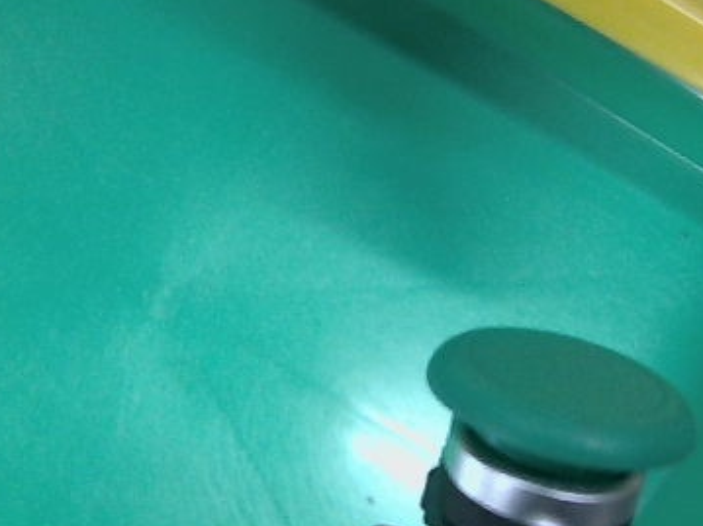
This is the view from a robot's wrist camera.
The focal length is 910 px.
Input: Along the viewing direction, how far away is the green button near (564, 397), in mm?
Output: 138 mm
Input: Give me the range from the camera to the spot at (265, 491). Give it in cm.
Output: 26.6 cm
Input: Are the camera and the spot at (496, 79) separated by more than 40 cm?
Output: No
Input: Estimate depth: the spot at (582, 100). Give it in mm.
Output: 231 mm
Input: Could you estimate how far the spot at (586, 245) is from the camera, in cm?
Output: 24.0 cm
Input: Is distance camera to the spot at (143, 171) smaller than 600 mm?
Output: Yes
